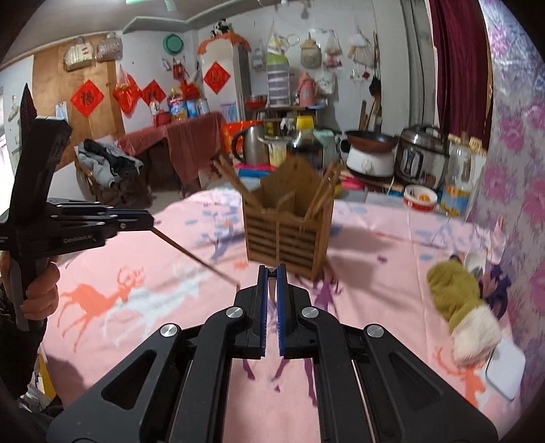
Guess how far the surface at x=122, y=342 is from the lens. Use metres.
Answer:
0.211
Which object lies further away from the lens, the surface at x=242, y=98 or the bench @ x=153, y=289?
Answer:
surface at x=242, y=98
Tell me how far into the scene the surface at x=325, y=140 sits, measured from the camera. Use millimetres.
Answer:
875
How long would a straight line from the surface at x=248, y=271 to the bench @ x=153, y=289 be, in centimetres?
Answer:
18.5
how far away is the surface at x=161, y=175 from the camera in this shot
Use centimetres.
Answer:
249.8
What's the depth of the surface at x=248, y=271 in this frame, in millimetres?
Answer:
378
